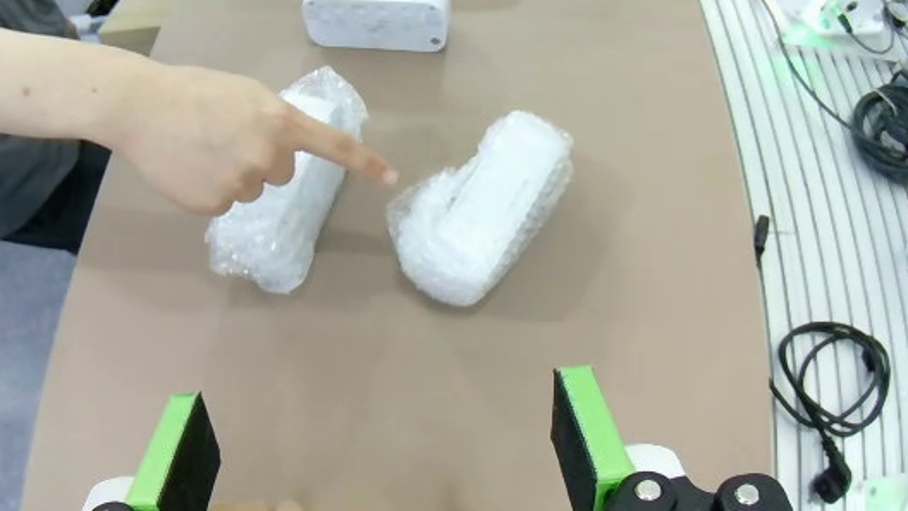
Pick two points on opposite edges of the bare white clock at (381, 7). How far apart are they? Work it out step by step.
Real size ≈ 13.5 cm
Opposite edges: (303, 4), (449, 11)
Size in pixels = √((449 − 303)² + (11 − 4)²) = 146 px
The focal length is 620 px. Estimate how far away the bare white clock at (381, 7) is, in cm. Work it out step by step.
Depth = focal length × real size / size in pixels = 620 × 13.5 / 146 = 57.3 cm
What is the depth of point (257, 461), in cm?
43.6
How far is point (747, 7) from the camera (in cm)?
76.7
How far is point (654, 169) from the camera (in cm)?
51.4
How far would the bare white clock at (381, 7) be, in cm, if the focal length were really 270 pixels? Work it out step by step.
Depth = focal length × real size / size in pixels = 270 × 13.5 / 146 = 25.0 cm
